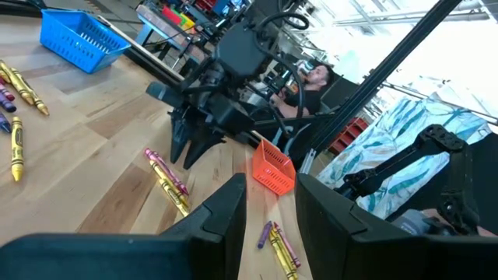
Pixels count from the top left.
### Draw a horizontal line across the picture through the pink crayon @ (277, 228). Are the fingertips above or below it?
Above

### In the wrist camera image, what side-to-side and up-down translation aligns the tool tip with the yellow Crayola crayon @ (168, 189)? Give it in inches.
Left: 5.2 inches, down: 5.4 inches

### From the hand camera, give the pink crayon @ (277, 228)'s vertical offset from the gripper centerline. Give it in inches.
Down: 10.5 inches

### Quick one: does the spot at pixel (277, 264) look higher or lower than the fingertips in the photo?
Lower

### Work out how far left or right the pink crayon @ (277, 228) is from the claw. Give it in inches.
Right: 1.6 inches

